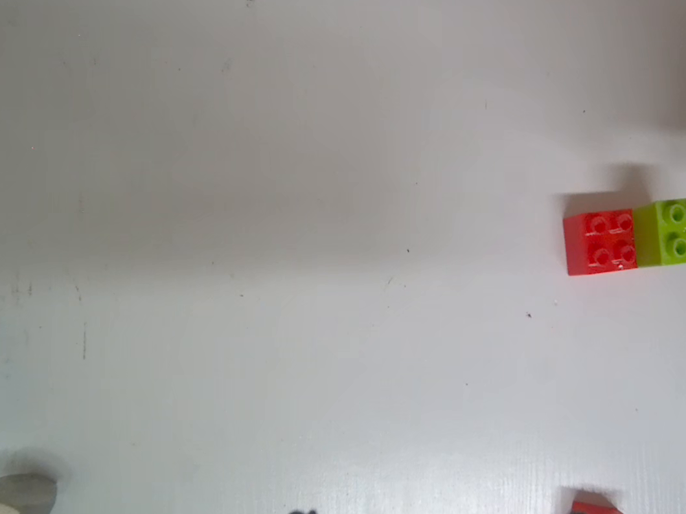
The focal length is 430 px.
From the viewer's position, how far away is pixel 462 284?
22.9cm

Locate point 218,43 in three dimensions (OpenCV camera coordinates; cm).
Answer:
(-5.6, -9.6, 23.6)

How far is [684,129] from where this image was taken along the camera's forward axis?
0.781 ft

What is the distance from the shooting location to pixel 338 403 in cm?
22.4

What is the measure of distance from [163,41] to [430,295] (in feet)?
0.562

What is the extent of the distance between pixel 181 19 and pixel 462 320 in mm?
195

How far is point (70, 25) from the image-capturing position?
235 millimetres

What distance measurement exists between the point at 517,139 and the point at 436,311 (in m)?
0.103

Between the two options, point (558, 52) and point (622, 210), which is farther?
point (558, 52)

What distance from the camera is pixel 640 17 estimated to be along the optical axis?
0.243 meters

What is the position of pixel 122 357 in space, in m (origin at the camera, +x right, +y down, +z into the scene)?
(-0.097, 0.044, 0.225)

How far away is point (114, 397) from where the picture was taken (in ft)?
0.733

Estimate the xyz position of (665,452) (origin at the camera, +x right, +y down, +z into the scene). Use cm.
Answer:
(19.7, 11.3, 22.4)

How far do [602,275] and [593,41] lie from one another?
13.1 cm

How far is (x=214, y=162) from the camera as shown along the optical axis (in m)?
0.232

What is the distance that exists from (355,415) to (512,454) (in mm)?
91

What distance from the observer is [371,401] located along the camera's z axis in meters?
0.224

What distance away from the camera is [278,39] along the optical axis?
0.778ft

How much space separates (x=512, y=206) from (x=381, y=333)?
9.9 cm
